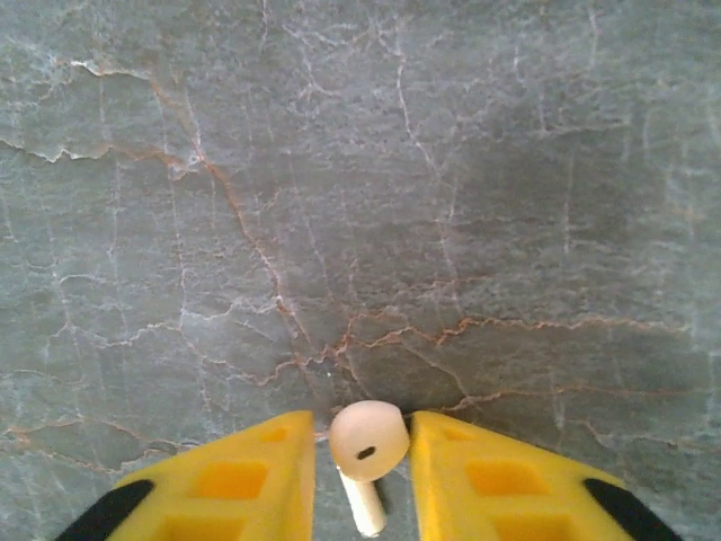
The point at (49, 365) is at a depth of 13.3 centimeters.
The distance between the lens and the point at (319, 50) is 8.2 centimeters.
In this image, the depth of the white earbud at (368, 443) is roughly 8.7 centimeters.
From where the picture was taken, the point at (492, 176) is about 7.6 centimeters away.
